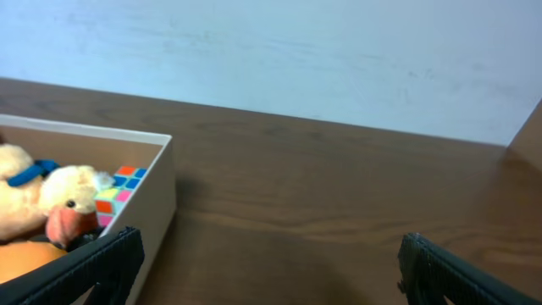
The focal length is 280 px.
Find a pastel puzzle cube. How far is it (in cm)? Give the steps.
Position in the image: (112, 198)
Edge pixels: (97, 216), (139, 167)
Size in the image = sqrt((139 - 97)^2 + (216 - 167)^2) = 65 px
Real size ≈ 6.2 cm
Depth = focal length * real size / size in the image = 280 * 6.2 / 65 = 26.7 cm
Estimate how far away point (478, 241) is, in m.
0.35
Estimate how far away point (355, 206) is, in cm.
38.3
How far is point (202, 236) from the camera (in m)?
0.30
